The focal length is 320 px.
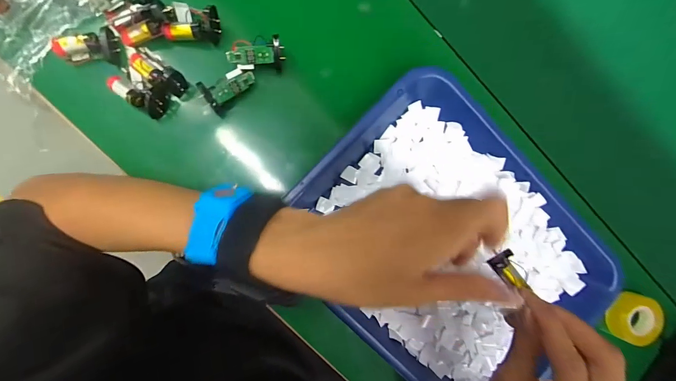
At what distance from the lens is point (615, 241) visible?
0.398 m

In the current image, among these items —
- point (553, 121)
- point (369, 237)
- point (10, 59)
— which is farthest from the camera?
point (553, 121)

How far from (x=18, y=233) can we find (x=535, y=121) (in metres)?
0.710

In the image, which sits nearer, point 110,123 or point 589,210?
point 110,123

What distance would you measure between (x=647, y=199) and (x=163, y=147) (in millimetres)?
705

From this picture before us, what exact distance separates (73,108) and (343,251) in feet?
1.004

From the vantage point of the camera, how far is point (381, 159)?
1.133 ft

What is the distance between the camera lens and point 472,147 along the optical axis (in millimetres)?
351

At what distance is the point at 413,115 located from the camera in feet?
1.146

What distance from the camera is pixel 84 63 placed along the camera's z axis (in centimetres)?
30.2

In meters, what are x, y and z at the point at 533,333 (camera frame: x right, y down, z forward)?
(0.133, 0.097, 0.219)

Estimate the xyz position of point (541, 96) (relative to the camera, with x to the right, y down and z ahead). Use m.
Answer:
(0.355, -0.165, 0.565)

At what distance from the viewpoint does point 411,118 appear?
35.0 centimetres

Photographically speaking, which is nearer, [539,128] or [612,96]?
[612,96]

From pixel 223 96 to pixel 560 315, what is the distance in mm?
326

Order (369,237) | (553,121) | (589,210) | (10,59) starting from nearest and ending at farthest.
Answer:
(369,237) < (10,59) < (589,210) < (553,121)

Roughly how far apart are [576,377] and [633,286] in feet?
1.126

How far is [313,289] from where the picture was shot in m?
0.205

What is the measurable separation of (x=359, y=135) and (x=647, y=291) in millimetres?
442

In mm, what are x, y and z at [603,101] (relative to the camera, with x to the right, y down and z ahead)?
(345, -116, 423)

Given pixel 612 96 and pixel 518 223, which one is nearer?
pixel 518 223

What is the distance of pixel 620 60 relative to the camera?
15.06 inches

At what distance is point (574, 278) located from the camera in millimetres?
381
